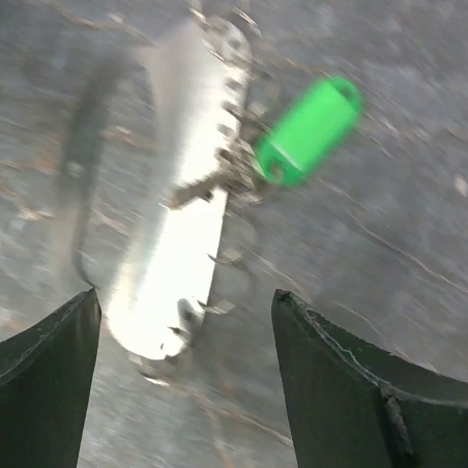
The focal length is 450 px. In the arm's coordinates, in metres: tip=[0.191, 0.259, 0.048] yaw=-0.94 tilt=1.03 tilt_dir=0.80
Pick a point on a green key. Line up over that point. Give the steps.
Green key: pixel (313, 128)
Spot straight below the gripper: (213, 300)
Error right in the image ≈ 0.043 m
Error up in the image ≈ 0.068 m
Image right, in the arm's axes = (cos(yaw), sin(yaw)) = (cos(-0.94), sin(-0.94)) = (0.590, -0.808)
Image up, in the arm's axes = (-sin(yaw), cos(yaw)) = (0.808, 0.590)
Move = error right · image right + error up · image up = 0.043 · (0.590, -0.808) + 0.068 · (0.808, 0.590) = (0.080, 0.005) m
Goal = tip + move = (0.191, 0.259) + (0.080, 0.005) = (0.271, 0.264) m
Length of the move = √(0.080² + 0.005²) = 0.080 m
Lined up already (within 0.02 m)? 0.080 ≥ 0.02, so no
